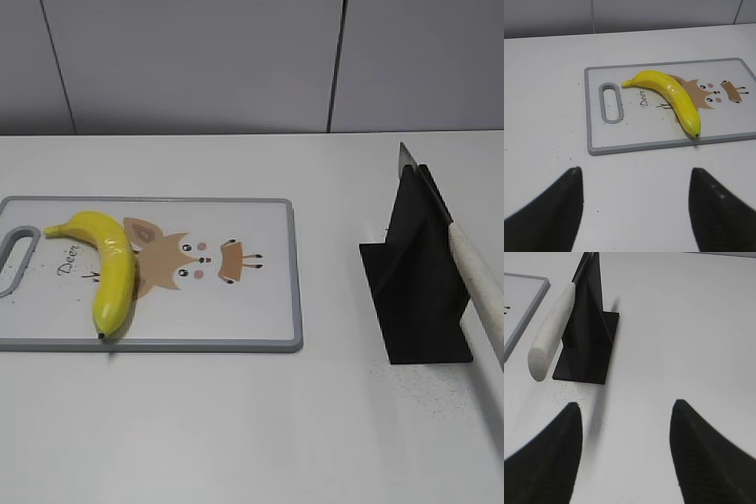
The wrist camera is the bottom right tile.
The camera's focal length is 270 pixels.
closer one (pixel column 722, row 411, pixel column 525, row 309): Pixel column 722, row 411
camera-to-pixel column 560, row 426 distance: 9.5 centimetres
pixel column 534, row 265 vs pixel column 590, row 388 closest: Pixel column 590, row 388
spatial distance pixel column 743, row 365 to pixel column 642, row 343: 16.4 centimetres
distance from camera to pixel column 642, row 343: 45.3 centimetres
